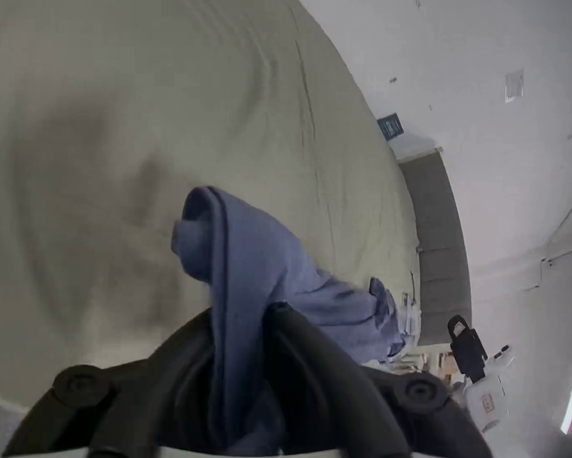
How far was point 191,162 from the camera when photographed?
0.553 feet

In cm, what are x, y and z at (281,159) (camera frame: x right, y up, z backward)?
(-0.5, 8.2, -27.0)

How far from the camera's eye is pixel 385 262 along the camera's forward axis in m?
0.65

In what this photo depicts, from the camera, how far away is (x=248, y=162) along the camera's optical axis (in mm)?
224

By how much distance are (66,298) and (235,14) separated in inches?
15.21

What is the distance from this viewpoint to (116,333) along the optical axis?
0.11 m

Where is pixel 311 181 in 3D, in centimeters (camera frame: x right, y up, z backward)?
(3.7, 6.5, -32.7)

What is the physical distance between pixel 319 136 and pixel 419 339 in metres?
1.12

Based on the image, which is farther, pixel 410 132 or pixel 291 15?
pixel 410 132

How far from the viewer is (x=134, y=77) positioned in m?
0.13

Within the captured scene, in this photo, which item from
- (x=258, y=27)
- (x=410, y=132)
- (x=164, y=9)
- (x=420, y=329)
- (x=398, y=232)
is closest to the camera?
(x=164, y=9)

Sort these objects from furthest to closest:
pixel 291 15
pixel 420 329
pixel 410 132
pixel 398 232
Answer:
pixel 410 132 > pixel 420 329 > pixel 398 232 > pixel 291 15

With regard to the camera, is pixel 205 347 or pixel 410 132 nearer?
pixel 205 347

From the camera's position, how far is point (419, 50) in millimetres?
801

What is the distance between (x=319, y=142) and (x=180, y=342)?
14.47 inches

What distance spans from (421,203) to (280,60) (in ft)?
4.09

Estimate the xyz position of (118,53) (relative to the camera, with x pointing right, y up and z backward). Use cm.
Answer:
(-12.7, 13.2, -11.4)

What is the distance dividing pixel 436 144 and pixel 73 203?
178.4cm

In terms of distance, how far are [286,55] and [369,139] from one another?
52.3 centimetres

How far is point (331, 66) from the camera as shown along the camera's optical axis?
620 millimetres

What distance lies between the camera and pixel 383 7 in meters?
0.64

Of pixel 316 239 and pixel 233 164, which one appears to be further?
pixel 316 239

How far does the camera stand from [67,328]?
0.09 m
